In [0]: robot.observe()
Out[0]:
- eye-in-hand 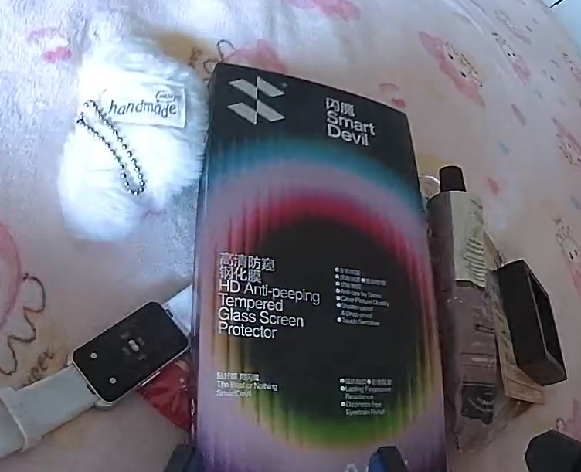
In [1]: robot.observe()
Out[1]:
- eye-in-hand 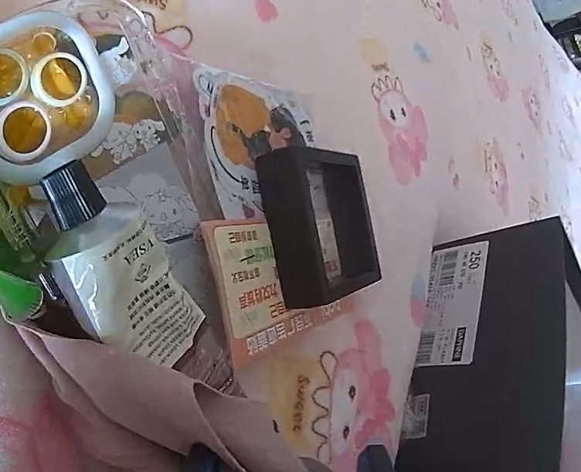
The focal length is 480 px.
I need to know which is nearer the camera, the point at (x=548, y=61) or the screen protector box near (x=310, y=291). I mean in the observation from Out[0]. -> the screen protector box near (x=310, y=291)
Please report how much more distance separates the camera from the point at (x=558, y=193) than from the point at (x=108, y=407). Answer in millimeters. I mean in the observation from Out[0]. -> about 299 mm
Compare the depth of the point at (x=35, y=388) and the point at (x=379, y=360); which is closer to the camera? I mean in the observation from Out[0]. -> the point at (x=35, y=388)
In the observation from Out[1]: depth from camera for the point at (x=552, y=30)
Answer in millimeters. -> about 1698 mm
